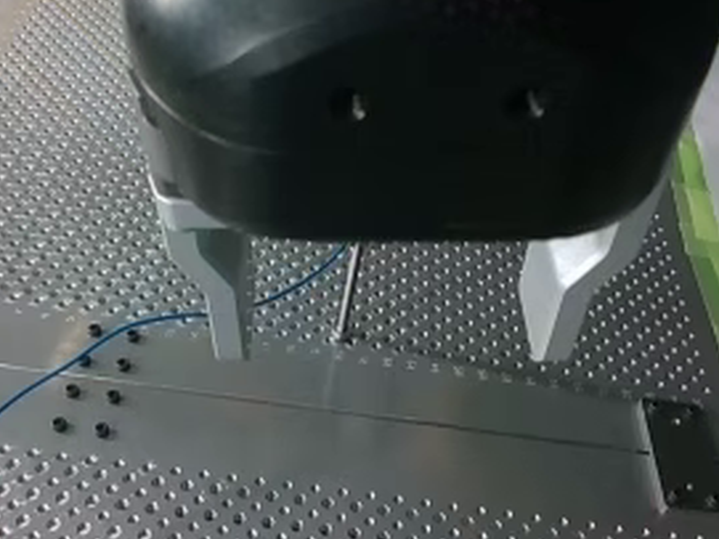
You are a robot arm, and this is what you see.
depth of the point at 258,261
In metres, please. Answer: 0.719 metres.
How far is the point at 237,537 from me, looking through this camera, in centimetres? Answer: 53.5 centimetres.
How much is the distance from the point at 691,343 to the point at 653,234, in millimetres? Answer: 142 millimetres.
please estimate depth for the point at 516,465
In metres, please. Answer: 0.609 metres.
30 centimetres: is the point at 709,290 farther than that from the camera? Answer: Yes.
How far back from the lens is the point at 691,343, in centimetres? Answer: 72.6 centimetres.
